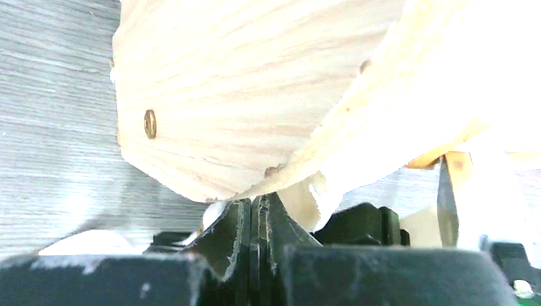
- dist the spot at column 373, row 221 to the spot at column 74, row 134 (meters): 0.178
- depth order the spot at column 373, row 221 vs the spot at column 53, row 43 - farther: spot at column 53, row 43
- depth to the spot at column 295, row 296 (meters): 0.033
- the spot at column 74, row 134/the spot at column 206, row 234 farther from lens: spot at column 74, row 134
